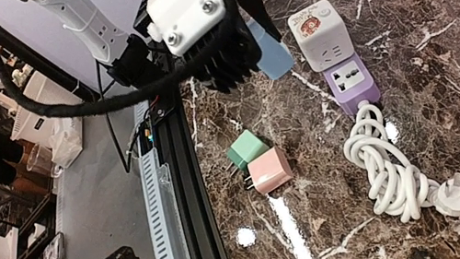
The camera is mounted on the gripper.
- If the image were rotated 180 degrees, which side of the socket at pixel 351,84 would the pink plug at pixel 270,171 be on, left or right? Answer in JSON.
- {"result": "right"}
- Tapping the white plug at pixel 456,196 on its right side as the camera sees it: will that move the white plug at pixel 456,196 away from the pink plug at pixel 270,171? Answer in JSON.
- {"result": "no"}
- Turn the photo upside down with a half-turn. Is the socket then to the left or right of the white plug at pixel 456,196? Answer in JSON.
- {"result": "right"}
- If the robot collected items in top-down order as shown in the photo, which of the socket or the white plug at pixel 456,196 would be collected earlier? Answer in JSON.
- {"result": "the socket"}
